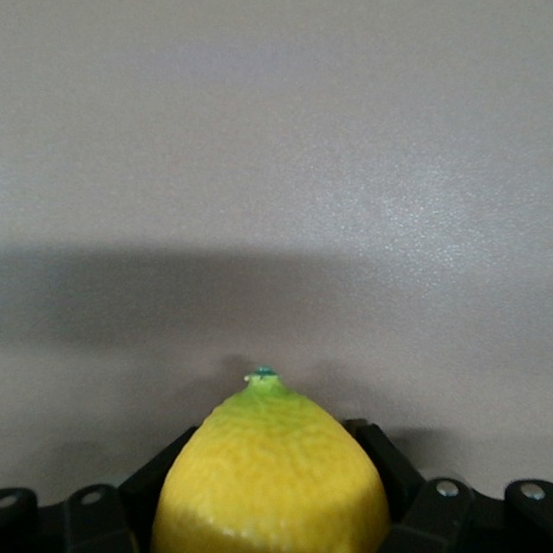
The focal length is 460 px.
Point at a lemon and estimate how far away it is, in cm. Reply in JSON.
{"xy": [272, 476], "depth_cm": 9.9}
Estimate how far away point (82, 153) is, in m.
0.142
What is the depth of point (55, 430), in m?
0.145
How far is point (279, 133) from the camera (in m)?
0.144
